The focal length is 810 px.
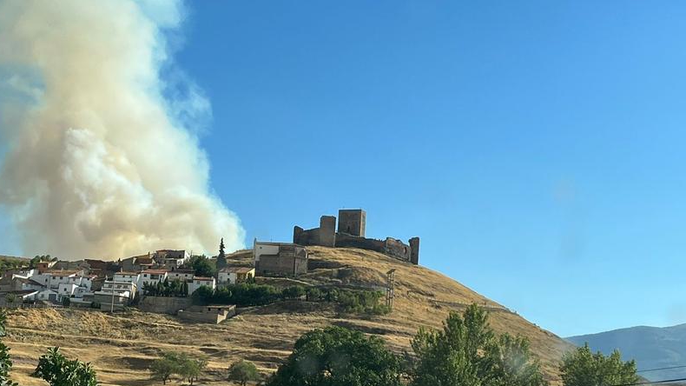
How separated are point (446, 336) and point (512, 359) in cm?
584

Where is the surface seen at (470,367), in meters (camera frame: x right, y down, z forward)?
(7.47, 10.29, 48.31)

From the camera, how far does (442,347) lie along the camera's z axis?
49.4 metres

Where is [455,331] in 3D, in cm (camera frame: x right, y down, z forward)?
(683, 847, 4996)

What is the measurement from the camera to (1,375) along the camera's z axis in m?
13.9

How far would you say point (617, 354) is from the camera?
56040 mm

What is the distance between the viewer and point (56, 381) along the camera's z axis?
14155 mm

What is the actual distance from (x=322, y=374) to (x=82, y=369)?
33.2m

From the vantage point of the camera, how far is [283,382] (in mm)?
47427

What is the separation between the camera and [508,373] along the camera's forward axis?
5190cm

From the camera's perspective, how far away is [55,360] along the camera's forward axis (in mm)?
14446

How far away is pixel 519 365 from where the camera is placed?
53119 mm

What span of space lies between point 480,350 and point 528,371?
6.49 meters

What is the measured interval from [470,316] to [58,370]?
40.3 meters

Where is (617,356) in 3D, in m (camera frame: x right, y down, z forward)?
(18.36, 10.96, 55.75)

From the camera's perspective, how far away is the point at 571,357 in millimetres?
56603
